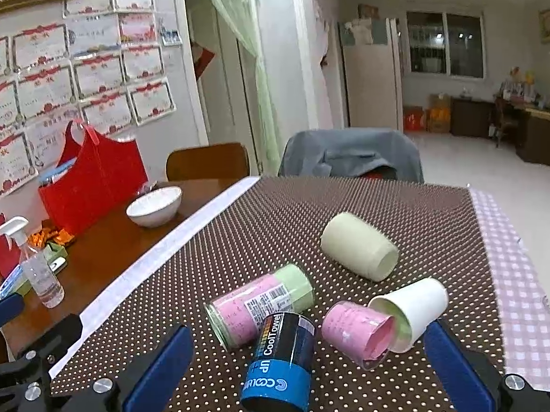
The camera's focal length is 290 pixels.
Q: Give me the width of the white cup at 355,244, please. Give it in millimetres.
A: 72 millimetres
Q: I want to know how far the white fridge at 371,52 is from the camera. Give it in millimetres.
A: 3042 millimetres
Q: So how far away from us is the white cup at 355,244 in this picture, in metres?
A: 0.415 metres
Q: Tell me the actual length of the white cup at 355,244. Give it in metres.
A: 0.121 metres
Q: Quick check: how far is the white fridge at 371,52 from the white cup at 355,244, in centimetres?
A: 367.4 centimetres
